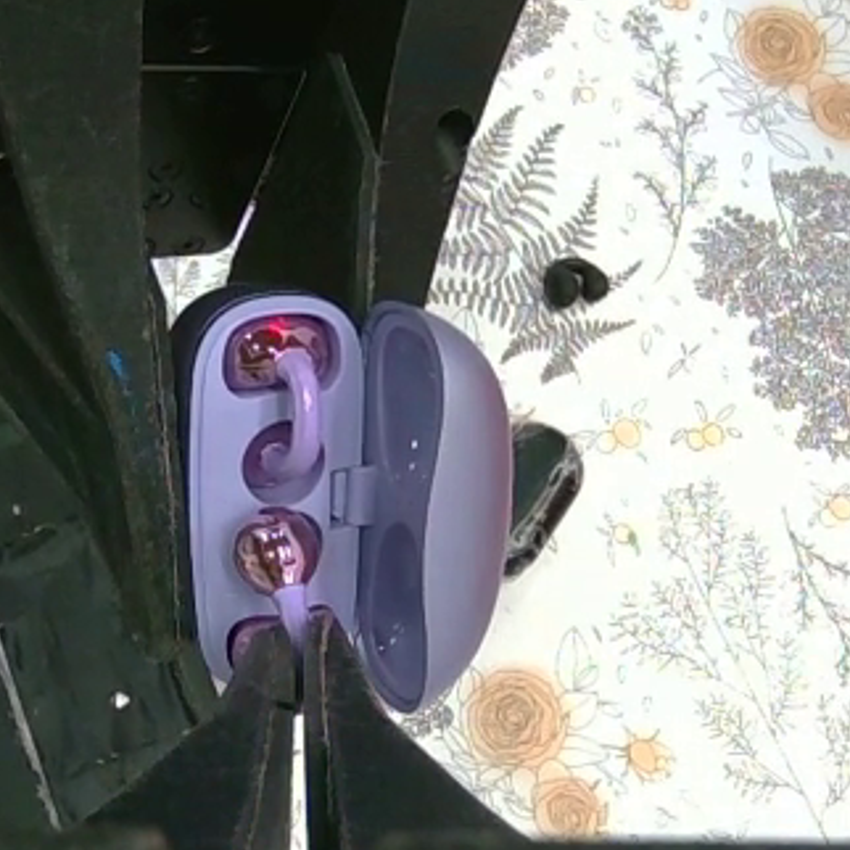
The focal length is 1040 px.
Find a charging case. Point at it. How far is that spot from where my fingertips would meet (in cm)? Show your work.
Where the fingertips would meet: at (302, 652), depth ≈ 14.9 cm
Charging case: at (407, 492), depth ≈ 14.9 cm
Ahead = object depth - fingertip depth = 14.9 - 14.9 = 0.0 cm
Right of the fingertips ≈ 1.5 cm
Down from the fingertips ≈ -2.3 cm
Total distance = sqrt(ahead^2 + right^2 + down^2) = sqrt(0.0^2 + 1.5^2 + (-2.3)^2) = 2.7 cm
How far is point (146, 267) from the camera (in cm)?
14.2
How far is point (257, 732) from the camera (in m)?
0.10
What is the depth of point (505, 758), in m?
0.41
